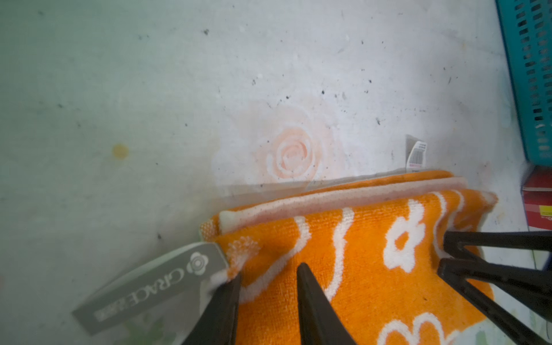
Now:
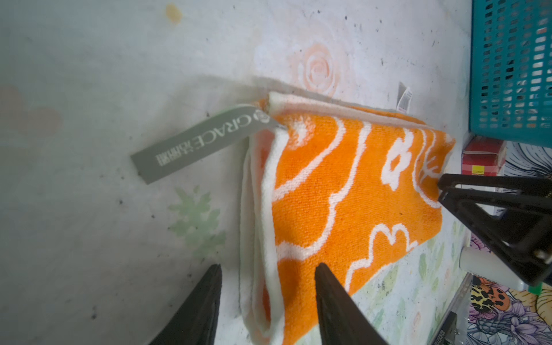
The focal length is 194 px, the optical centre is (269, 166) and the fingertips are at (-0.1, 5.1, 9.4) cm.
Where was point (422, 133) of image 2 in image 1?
[439, 199]
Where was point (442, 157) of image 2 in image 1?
[478, 216]
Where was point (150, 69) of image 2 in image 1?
[95, 209]
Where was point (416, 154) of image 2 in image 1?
[433, 222]
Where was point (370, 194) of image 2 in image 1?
[371, 286]
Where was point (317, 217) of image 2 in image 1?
[292, 332]
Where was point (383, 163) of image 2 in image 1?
[383, 246]
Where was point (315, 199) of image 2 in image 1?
[288, 309]
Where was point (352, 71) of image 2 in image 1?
[338, 142]
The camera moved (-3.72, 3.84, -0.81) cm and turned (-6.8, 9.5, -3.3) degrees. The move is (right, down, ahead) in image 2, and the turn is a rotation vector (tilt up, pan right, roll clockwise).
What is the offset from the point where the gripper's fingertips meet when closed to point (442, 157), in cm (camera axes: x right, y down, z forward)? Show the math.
Same point in image 1: (478, 216)
Lens distortion: small, but non-square pixels can throw off triangulation
Depth by eye: about 22.1 cm
Right of the camera: about 19.9 cm
Down from the camera: about -0.9 cm
From the fingertips = (right, down, depth) - fingertips = (19.9, -0.9, 22.1) - (-0.1, 5.1, 9.4) = (20.0, -6.0, 12.7) cm
Between the fingers? no
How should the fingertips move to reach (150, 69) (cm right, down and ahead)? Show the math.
Same point in image 1: (95, 209)
Lens distortion: small
Corrected for the turn = (95, 209) rotated by (6.8, -9.5, 3.3) degrees = (28, 178)
Disparity in x = 28 - 150 = -122 px
Pixels from centre = 28 - 269 = -241 px
Depth = (focal length * move right - pixels from centre * move ahead) / disparity = (194 * (-3.72) - (-241) * (-0.81)) / (-122) = (-721.68 - 195.21) / (-122) = -916.89 / (-122) = 7.5 cm
Right of the camera: about -4.6 cm
Down from the camera: about -3.5 cm
From the fingertips = (right, down, depth) - fingertips = (-4.6, -3.5, 7.5) - (-0.1, 5.1, 9.4) = (-4.5, -8.6, -1.9) cm
Between the fingers? no
